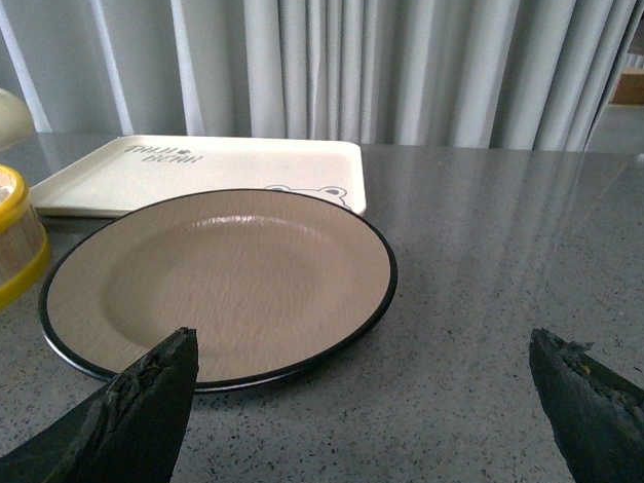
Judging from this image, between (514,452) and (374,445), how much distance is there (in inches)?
2.84

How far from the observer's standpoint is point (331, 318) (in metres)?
0.242

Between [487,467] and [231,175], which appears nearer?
[487,467]

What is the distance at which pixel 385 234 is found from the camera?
0.416m

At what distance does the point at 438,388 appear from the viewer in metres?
0.243

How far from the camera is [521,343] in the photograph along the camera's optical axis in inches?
11.00

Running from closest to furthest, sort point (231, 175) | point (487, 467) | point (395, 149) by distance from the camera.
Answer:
point (487, 467) → point (231, 175) → point (395, 149)

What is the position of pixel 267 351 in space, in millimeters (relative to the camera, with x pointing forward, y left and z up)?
(215, 29, -58)

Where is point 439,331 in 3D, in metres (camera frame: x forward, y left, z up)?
(0.289, -0.083, -0.064)

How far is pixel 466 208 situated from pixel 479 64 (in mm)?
298

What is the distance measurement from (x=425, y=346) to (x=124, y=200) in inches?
14.94

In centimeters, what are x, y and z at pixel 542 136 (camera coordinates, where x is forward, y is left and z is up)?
(69.1, -37.4, 17.8)

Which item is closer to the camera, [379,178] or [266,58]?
[379,178]

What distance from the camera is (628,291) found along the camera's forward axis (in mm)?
335

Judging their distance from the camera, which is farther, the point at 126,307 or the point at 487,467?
the point at 126,307

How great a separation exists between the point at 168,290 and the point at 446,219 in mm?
299

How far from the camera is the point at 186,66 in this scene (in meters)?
0.640

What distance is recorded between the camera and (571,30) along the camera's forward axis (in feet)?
1.944

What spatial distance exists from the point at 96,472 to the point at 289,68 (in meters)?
0.653

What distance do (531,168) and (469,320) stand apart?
409 millimetres

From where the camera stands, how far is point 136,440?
72mm

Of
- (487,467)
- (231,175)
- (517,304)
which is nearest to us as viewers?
(487,467)

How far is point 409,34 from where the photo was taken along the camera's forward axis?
62.8 cm
